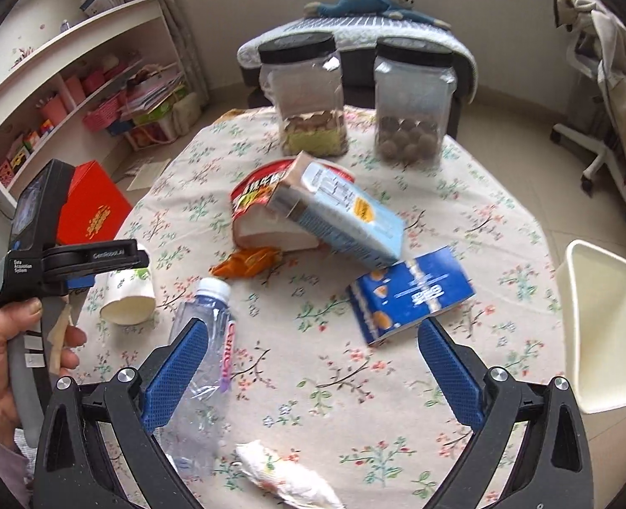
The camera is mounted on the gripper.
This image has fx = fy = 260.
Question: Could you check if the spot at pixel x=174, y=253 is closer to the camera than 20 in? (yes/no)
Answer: Yes.

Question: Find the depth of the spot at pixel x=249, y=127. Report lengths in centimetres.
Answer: 40.6 cm.

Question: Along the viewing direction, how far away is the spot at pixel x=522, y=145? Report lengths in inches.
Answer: 27.2 in.

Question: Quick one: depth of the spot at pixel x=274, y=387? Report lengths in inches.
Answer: 7.8 in.

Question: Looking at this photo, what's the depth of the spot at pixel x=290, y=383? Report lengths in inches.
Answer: 7.8 in.

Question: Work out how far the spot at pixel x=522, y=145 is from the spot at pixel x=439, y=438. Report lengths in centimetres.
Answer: 105.5 cm.

